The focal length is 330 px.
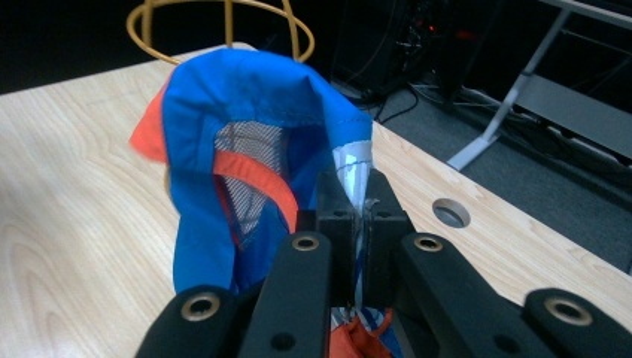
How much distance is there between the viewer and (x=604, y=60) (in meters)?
1.366

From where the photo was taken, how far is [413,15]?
173.1cm

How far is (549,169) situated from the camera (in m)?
1.584

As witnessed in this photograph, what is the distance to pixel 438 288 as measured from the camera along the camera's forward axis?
57 millimetres

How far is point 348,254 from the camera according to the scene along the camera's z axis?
8.1cm

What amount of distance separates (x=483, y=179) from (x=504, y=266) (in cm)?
121.5

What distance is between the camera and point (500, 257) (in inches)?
14.80

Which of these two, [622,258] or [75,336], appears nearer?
[75,336]

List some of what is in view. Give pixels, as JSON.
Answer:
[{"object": "blue fabric", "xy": [255, 126]}]

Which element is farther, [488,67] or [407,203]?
[488,67]

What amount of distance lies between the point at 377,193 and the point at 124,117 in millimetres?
478

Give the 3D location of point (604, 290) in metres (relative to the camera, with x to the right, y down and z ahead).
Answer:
(0.326, 0.126, 0.364)

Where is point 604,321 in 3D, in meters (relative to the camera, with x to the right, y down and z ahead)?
(0.046, 0.023, 0.051)

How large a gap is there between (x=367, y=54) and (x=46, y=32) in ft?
4.086

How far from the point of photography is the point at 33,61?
1.010 m

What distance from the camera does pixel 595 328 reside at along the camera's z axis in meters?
0.050

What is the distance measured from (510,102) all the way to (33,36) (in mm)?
1810

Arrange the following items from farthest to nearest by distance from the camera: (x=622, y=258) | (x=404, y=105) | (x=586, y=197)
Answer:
(x=404, y=105) > (x=586, y=197) > (x=622, y=258)
